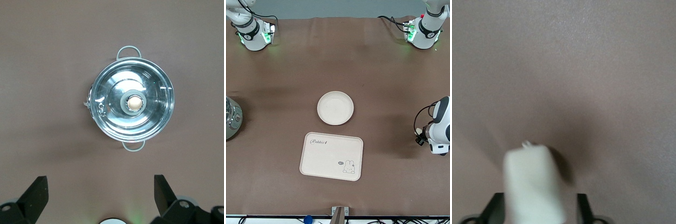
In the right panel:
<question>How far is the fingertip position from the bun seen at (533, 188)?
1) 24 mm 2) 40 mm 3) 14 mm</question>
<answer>1) 24 mm</answer>
